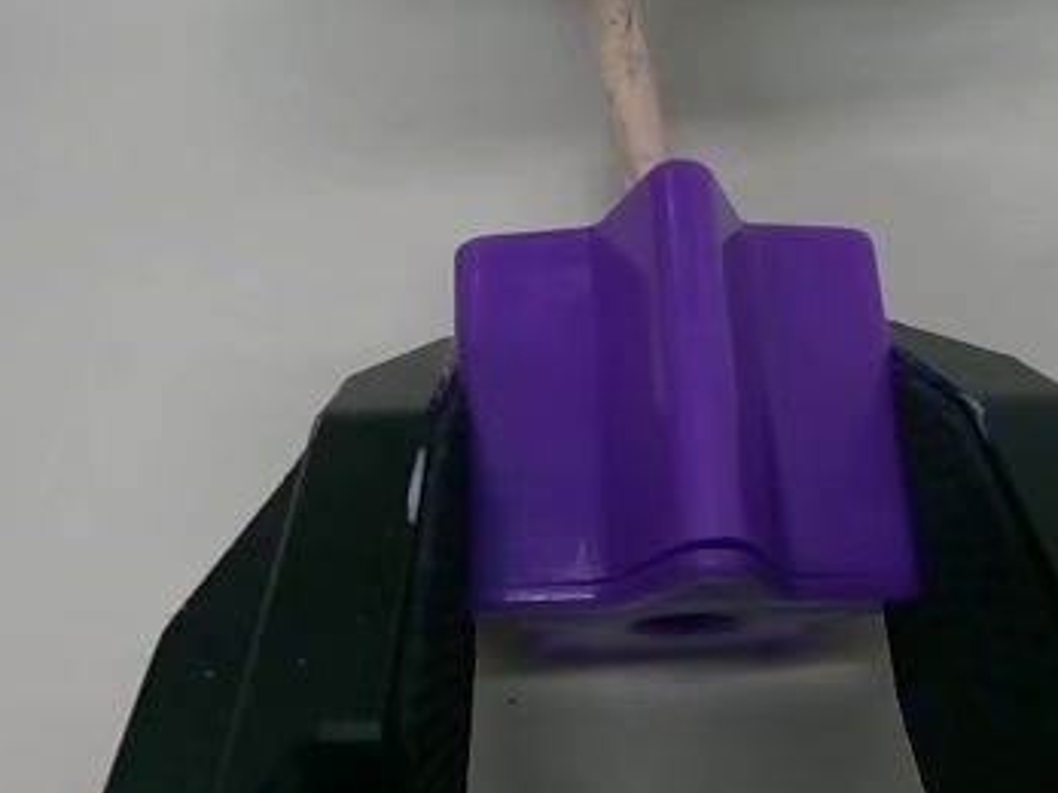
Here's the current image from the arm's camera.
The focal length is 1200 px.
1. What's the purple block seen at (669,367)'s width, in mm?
29 mm
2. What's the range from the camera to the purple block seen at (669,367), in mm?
75 mm
